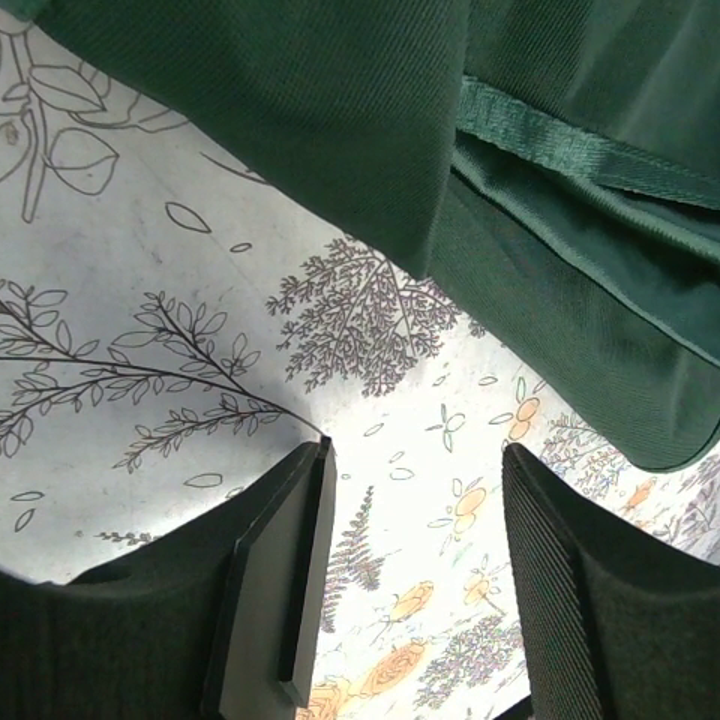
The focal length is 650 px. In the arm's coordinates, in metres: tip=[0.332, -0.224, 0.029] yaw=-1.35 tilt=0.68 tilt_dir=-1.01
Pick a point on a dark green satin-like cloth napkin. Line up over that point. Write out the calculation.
Dark green satin-like cloth napkin: pixel (567, 150)
Going straight down, the gripper lands at: (373, 409)
Error right in the picture ≈ 0.031 m
Error up in the picture ≈ 0.065 m
Picture right, in the arm's axes = (cos(yaw), sin(yaw)) = (cos(-1.35), sin(-1.35)) = (0.219, -0.976)
Picture up, in the arm's axes = (-sin(yaw), cos(yaw)) = (0.976, 0.219)
Move = error right × picture right + error up × picture up = 0.031 × (0.219, -0.976) + 0.065 × (0.976, 0.219) = (0.070, -0.016) m
Target = tip + move = (0.332, -0.224) + (0.070, -0.016) = (0.402, -0.240) m
Distance to move = √(0.070² + (-0.016)²) = 0.072 m
Lined up already (within 0.02 m)? 0.072 ≥ 0.02, so no
